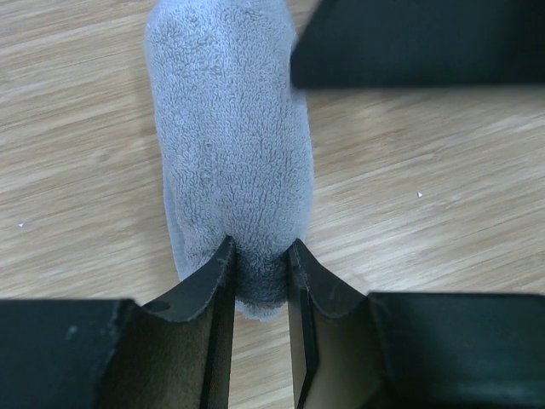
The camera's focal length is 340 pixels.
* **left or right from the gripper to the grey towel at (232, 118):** Left
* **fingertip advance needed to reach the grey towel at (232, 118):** 2.1 cm
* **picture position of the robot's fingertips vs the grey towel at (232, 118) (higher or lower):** Lower
